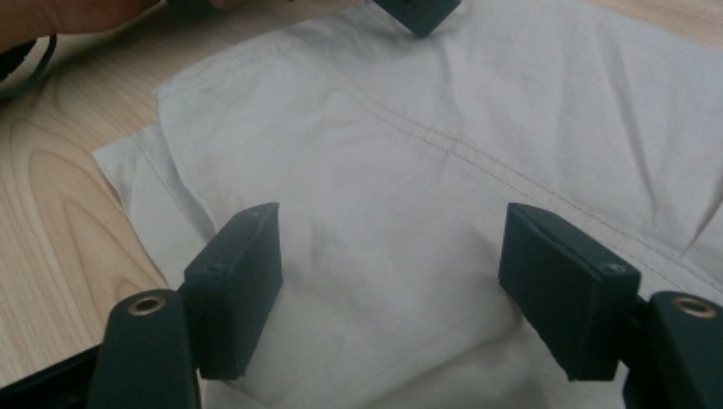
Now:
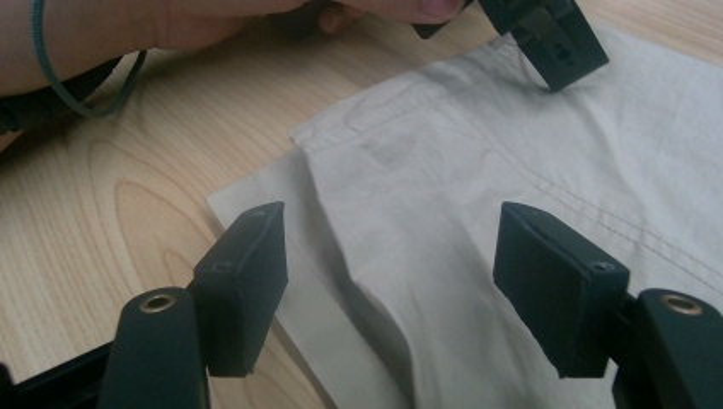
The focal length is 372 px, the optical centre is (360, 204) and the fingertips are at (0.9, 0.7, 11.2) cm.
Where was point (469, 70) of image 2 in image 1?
[335, 25]
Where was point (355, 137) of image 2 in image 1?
[201, 83]
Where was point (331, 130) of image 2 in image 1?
[183, 80]
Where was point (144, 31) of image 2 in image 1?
[36, 17]
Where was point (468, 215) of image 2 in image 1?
[298, 141]
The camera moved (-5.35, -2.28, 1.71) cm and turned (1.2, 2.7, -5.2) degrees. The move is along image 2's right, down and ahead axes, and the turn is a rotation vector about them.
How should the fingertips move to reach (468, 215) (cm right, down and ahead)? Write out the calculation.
In image 1: (298, 141)
Lens distortion: small
With the camera's turn undone = (298, 141) rotated by (-1.2, -2.7, 5.2) degrees = (286, 142)
Shift in x = 286 - 468 = -182 px
Pixels from centre = 286 - 360 = -74 px
Depth = (focal length * move right - pixels from centre * move ahead) / shift = (372 * (-5.35) - (-74) * 1.71) / (-182) = (-1990.2 - (-126.54)) / (-182) = -1863.66 / (-182) = 10.2 cm
Right of the camera = (x - centre x) * depth / focal length = (468 - 360) * 10.2 / 372 = 3.0 cm
Down from the camera = (y - centre y) * depth / focal length = (215 - 204) * 10.2 / 372 = 0.3 cm
Offset = (right, down, depth) - fingertips = (3.0, 0.3, 10.2) - (0.9, 0.7, 11.2) = (2.1, -0.4, -1.0) cm
If I closed now, would that point be between the fingertips? maybe
